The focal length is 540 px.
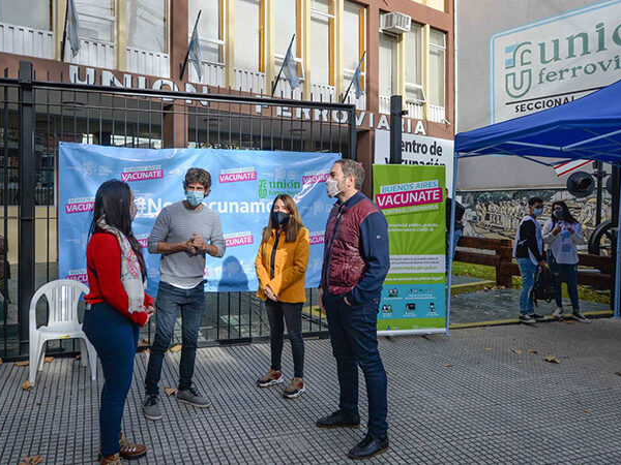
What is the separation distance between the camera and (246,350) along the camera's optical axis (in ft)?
20.2

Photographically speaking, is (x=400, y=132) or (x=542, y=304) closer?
(x=400, y=132)

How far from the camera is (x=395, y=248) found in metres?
6.61

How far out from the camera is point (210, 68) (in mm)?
14396

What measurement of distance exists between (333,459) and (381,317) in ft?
10.5

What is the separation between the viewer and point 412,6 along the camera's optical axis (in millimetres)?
19412

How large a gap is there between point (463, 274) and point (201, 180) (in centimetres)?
1021

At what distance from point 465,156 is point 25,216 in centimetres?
546

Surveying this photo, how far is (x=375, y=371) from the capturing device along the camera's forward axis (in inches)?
143

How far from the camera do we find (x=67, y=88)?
557 cm

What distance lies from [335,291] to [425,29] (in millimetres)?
18613

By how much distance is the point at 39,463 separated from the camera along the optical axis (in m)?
3.38

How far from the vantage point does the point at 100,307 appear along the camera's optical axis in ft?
9.99

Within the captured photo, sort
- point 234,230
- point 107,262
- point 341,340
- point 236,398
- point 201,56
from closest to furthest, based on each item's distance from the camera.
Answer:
point 107,262 → point 341,340 → point 236,398 → point 234,230 → point 201,56

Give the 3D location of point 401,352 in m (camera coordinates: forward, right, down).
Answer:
(6.29, 1.05, 1.40)

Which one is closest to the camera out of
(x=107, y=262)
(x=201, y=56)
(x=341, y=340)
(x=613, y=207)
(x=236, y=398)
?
(x=107, y=262)

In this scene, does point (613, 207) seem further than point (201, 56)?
No

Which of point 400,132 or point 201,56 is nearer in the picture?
point 400,132

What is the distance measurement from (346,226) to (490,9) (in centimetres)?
1700

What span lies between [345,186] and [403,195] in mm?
2919

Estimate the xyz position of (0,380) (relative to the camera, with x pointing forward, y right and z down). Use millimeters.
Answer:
(4942, -2902, 1390)

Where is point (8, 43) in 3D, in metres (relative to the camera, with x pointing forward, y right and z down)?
(11.57, -6.61, -4.14)

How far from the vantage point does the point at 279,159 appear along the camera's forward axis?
638cm
